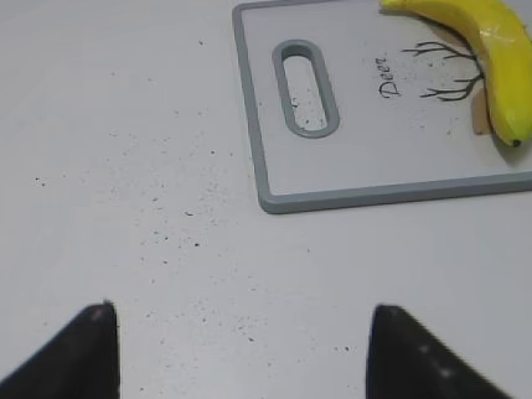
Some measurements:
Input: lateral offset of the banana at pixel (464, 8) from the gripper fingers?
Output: About 17.6 cm right, I think.
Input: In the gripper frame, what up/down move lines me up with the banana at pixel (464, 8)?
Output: It's 3.7 cm up.
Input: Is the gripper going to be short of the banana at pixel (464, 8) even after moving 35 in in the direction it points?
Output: no
